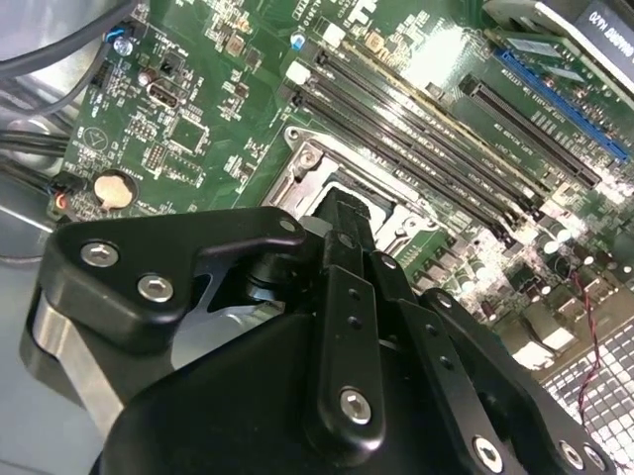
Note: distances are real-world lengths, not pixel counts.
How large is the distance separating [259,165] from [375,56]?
8.1 centimetres

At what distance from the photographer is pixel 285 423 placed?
6.4 centimetres

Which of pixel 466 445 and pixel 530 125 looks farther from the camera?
pixel 530 125

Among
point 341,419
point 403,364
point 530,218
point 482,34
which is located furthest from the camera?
point 530,218

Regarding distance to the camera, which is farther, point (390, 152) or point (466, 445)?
point (390, 152)

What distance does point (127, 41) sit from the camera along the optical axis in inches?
7.10

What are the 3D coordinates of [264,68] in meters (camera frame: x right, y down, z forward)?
(-0.024, -0.080, 0.188)

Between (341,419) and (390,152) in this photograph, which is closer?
(341,419)

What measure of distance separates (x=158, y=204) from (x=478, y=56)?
0.18 m

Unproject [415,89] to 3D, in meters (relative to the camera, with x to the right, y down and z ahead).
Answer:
(0.049, -0.071, 0.192)

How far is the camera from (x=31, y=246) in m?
0.21

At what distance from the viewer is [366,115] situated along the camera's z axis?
0.20 metres

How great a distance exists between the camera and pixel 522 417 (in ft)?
0.30

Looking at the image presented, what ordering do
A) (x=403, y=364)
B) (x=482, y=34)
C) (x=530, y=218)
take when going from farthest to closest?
(x=530, y=218) > (x=482, y=34) > (x=403, y=364)

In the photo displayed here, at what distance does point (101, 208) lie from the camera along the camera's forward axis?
0.23 m

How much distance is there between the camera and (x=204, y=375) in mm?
65

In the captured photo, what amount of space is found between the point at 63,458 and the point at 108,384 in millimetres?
122

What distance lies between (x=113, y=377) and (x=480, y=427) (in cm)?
6.6

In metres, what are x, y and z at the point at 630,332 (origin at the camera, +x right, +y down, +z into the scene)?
(0.183, 0.057, 0.225)

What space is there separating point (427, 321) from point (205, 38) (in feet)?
0.53

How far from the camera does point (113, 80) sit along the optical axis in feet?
0.62

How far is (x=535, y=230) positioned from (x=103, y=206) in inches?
9.45

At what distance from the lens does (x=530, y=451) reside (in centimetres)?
8.3
